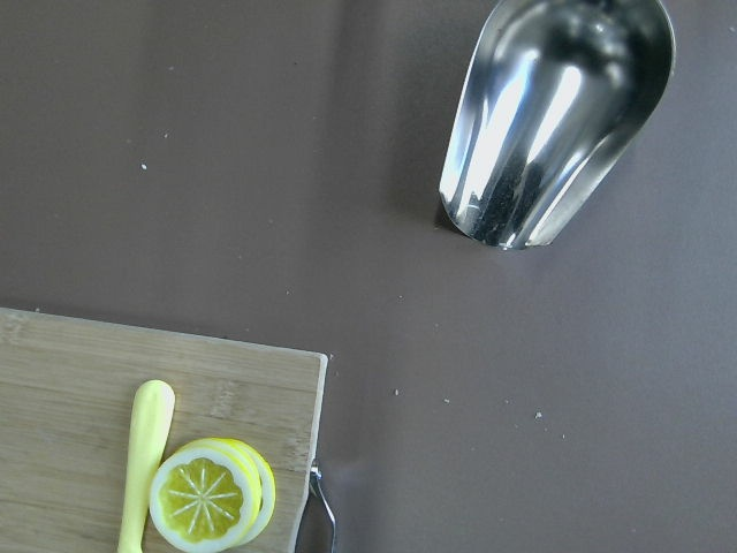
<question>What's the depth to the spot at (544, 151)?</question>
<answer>11.3 inches</answer>
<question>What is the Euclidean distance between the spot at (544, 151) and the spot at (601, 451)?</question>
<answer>6.7 inches</answer>
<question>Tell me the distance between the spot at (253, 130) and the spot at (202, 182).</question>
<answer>1.8 inches</answer>
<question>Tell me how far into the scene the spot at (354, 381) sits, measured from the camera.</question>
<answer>12.3 inches</answer>
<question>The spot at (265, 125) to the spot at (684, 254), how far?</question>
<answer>10.0 inches</answer>
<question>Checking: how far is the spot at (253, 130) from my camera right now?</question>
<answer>12.8 inches</answer>
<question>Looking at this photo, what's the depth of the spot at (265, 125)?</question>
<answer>12.8 inches</answer>
